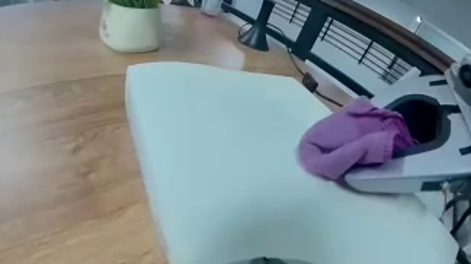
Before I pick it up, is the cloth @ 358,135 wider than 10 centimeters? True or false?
False.
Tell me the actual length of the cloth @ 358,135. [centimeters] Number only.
8.6
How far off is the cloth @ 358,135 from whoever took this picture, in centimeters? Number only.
15.6
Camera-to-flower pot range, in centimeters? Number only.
30.5
